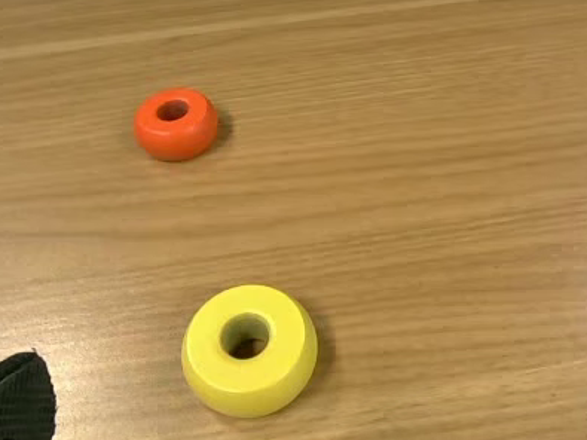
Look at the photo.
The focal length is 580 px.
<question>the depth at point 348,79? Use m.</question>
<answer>0.339</answer>
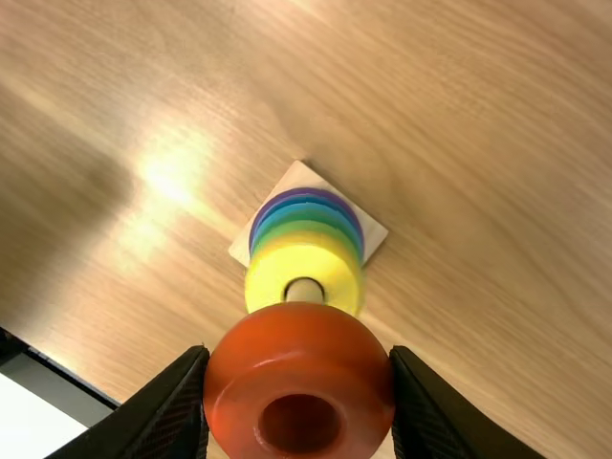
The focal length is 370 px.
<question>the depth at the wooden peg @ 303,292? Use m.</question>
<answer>0.140</answer>
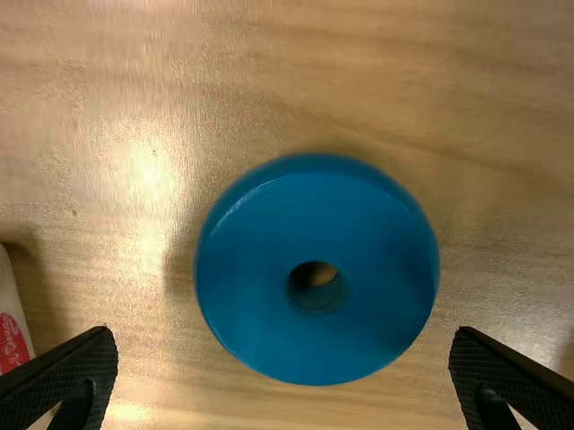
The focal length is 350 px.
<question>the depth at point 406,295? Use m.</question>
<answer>0.091</answer>
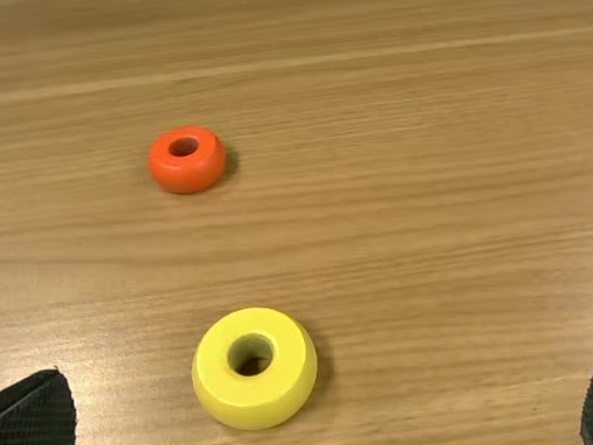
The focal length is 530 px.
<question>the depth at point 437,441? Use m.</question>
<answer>0.200</answer>
